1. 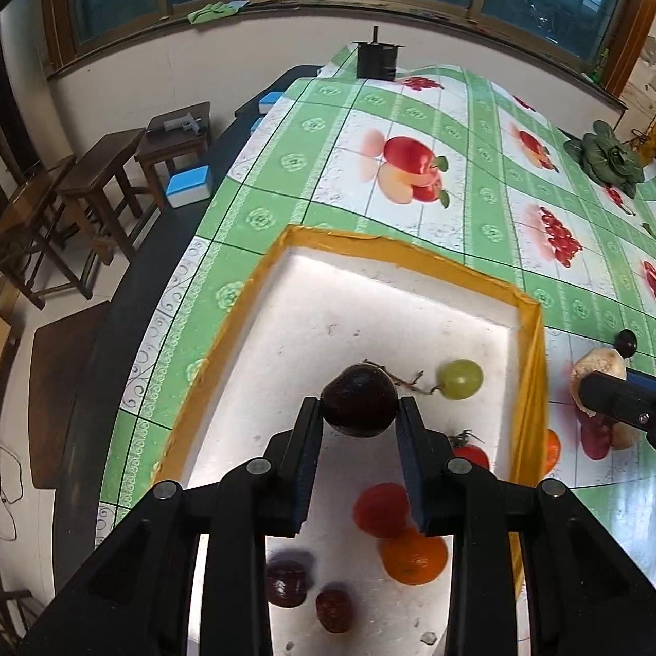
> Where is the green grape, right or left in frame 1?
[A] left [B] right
[B]
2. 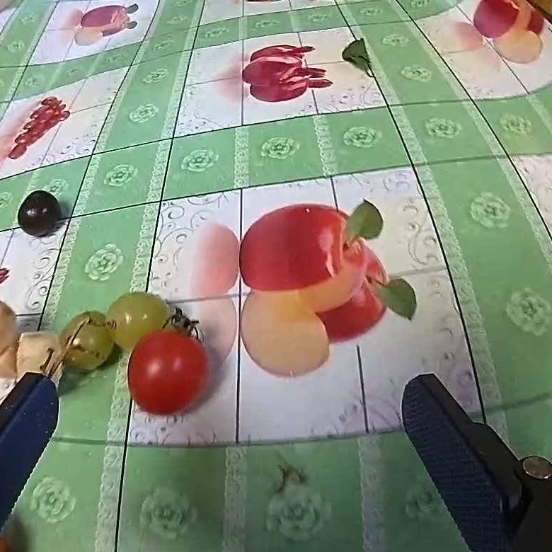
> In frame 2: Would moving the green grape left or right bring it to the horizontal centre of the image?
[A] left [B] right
[B]
